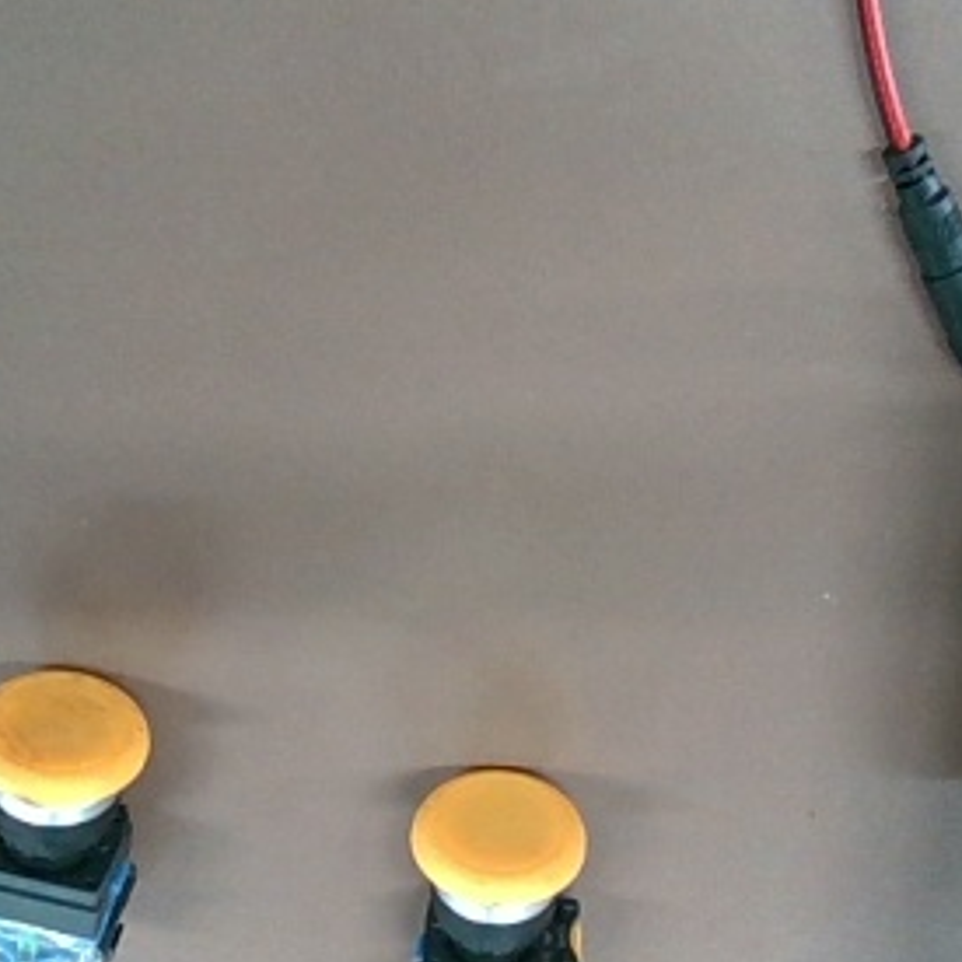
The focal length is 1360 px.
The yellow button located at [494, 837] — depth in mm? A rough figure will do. 298
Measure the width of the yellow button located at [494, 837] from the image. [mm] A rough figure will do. 39
